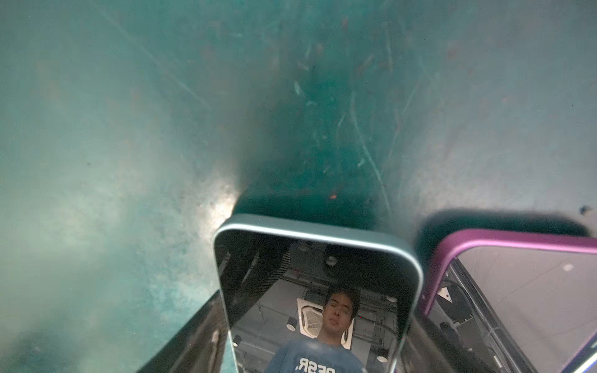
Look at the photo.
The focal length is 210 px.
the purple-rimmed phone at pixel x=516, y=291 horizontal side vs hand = Right
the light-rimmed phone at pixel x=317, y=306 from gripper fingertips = 2 cm
